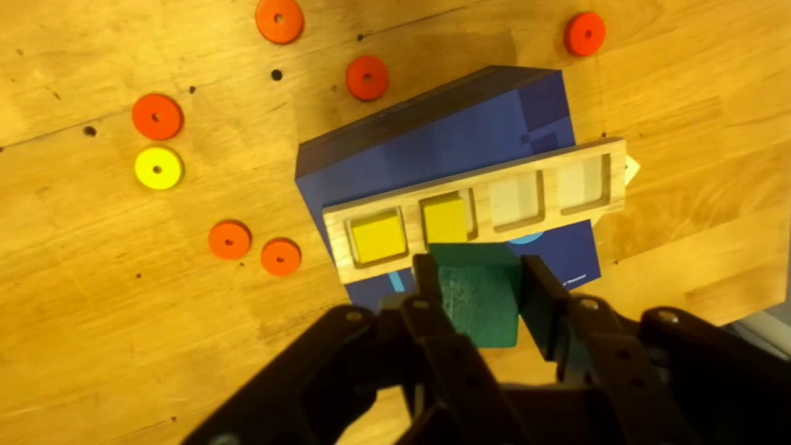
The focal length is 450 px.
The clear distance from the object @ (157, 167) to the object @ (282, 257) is 9.4 centimeters.
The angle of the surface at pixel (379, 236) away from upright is 88 deg.
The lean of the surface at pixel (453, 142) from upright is 90 deg.
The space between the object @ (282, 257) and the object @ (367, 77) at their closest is 14.6 centimeters.
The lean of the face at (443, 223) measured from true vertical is 88 deg.
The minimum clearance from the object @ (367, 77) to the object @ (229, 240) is 15.5 centimeters.
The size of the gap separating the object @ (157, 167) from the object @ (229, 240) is 5.0 centimeters.
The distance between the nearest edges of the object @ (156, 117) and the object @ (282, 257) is 12.2 centimeters.
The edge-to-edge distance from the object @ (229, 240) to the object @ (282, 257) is 1.2 centimeters.
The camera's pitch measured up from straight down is 23 deg.
